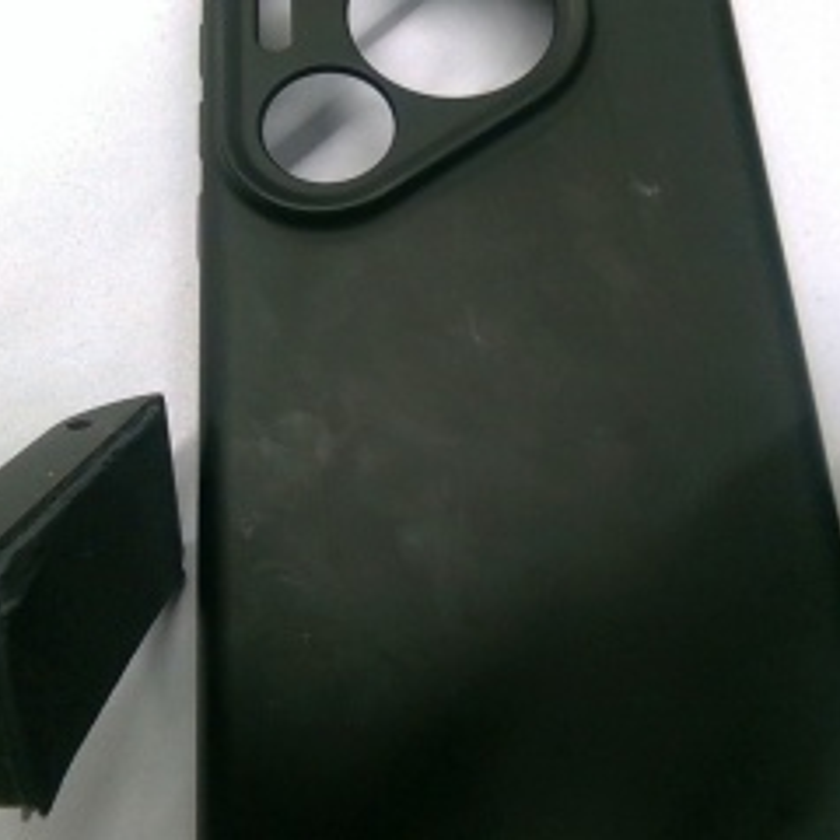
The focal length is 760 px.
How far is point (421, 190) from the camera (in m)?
0.101
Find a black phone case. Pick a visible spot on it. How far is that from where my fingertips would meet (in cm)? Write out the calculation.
Where the fingertips would meet: at (505, 433), depth: about 11.2 cm
Black phone case: at (533, 635), depth: about 8.7 cm
Ahead = object depth - fingertip depth = 8.7 - 11.2 = -2.5 cm
Right of the fingertips: about 0.1 cm
Down from the fingertips: about 2.3 cm
Total distance = sqrt(ahead^2 + right^2 + down^2) = sqrt((-2.5)^2 + 0.1^2 + 2.3^2) = 3.4 cm
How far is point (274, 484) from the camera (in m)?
0.092
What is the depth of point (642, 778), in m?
0.084
